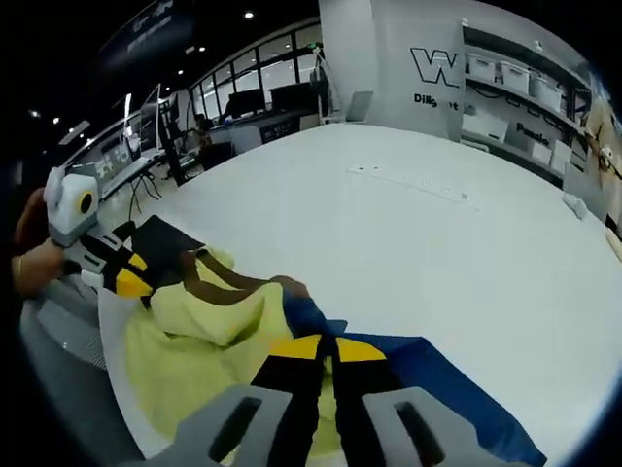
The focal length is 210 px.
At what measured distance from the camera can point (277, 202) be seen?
0.34 meters

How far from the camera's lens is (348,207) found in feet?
1.02

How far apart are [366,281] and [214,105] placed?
6136mm

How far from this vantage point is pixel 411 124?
2.00 metres

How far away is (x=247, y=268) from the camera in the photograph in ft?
0.76

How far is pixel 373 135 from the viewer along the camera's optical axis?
2.308 ft

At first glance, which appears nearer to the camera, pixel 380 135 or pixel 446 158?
pixel 446 158

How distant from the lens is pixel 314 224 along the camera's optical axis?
0.28 m

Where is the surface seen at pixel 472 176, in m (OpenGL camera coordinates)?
(0.382, 0.170, -0.399)

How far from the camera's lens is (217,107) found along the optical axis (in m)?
4.03

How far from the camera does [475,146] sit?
47.65 inches

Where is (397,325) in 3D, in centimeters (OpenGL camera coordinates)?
(6.7, -7.3, -16.3)

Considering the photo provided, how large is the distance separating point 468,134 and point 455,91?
0.80 m

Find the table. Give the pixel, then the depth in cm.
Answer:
[390, 234], 25.5 cm

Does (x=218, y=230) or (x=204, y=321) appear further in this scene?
(x=218, y=230)

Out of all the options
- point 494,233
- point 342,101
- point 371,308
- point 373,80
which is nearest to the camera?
point 371,308

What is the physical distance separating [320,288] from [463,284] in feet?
0.52

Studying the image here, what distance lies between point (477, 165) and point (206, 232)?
2.363ft
